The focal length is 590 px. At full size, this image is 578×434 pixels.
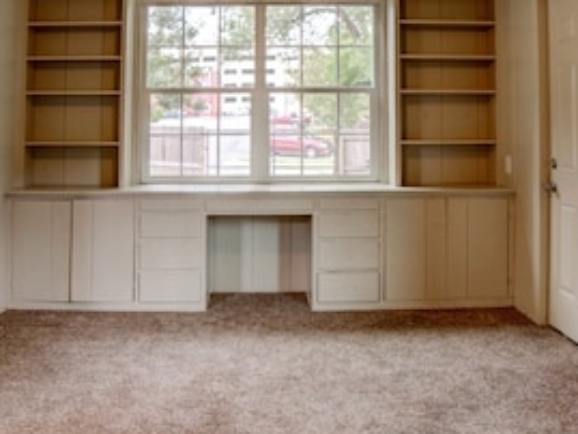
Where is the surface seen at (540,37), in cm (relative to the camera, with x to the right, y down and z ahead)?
(156, -112, 352)

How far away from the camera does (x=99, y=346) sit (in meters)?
3.44

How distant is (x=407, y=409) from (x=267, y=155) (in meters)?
2.34

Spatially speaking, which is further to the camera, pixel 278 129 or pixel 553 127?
pixel 278 129

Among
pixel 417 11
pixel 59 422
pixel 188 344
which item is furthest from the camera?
pixel 417 11

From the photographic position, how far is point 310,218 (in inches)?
167

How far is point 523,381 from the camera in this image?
293 centimetres

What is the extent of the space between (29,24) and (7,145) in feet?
2.93

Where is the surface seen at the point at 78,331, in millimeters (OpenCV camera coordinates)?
(-1285, 686, 3687)

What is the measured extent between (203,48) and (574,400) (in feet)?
11.0

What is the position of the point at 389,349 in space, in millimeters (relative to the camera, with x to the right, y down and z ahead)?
(575, 734, 3388)

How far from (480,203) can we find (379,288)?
91 centimetres

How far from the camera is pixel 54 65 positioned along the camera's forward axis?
14.2ft

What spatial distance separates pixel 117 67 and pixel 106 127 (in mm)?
455

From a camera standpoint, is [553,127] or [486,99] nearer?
[553,127]

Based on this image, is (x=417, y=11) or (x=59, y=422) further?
(x=417, y=11)

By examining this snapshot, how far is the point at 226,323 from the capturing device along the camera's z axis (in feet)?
12.7

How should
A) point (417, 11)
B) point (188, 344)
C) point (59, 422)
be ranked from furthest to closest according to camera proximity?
point (417, 11), point (188, 344), point (59, 422)

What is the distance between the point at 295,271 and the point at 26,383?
209cm

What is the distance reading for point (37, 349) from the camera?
3.40 m

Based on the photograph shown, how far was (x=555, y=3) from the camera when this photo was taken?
342 centimetres

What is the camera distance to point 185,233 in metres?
4.03

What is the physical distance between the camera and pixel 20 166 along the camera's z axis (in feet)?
13.9
